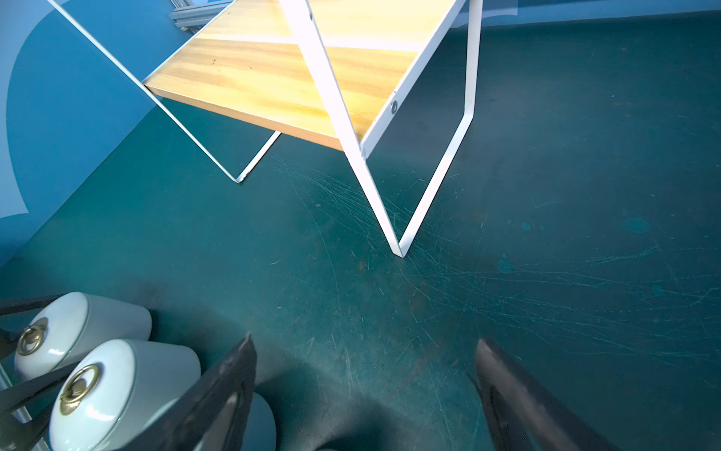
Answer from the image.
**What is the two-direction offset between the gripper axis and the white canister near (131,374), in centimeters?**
left: 18.5, down: 11.0

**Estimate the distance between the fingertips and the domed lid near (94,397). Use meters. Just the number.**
0.237

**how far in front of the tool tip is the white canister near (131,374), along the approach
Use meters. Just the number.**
0.065

